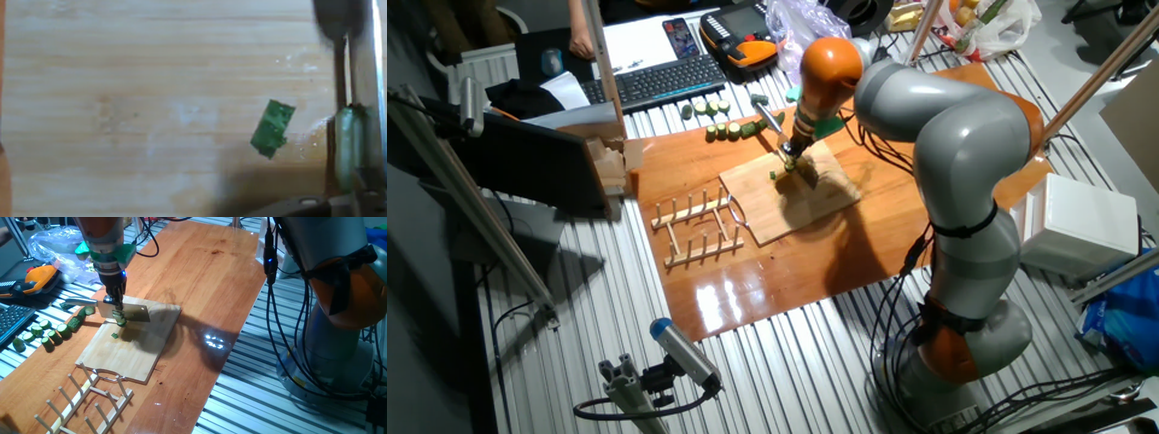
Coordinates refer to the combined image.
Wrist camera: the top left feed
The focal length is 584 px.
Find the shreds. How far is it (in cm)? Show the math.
Pixel: (272, 128)
Edges: (262, 153), (285, 103)
Size in pixels = √((285 - 262)² + (153 - 103)²) = 55 px
Actual size ≈ 2.7 cm
Distance from the camera = focal length · actual size / size in pixels = 584 · 2.7 / 55 = 28.7 cm
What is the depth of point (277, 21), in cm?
29.4
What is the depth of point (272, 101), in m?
0.290
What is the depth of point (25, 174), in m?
0.292
